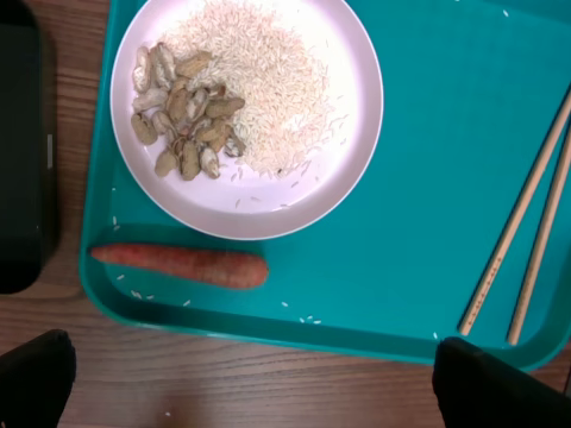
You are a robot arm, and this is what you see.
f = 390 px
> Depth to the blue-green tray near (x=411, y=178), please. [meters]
0.314 m
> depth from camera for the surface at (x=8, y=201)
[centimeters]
26.2 cm
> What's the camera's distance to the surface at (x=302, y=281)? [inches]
12.4 in
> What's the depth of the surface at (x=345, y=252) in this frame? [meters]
0.316 m
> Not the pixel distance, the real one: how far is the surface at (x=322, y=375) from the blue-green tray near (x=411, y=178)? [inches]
7.2 in
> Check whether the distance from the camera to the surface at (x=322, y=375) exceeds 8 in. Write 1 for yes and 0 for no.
1
